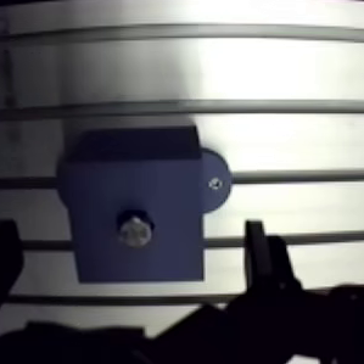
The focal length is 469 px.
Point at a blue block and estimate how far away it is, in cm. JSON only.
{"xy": [162, 199], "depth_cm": 24.7}
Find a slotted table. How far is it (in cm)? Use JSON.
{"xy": [332, 72], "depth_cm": 30.0}
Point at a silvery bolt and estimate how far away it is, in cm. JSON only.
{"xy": [134, 227], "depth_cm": 24.2}
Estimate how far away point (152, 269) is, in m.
0.261
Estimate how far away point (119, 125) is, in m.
0.301
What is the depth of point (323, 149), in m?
0.318
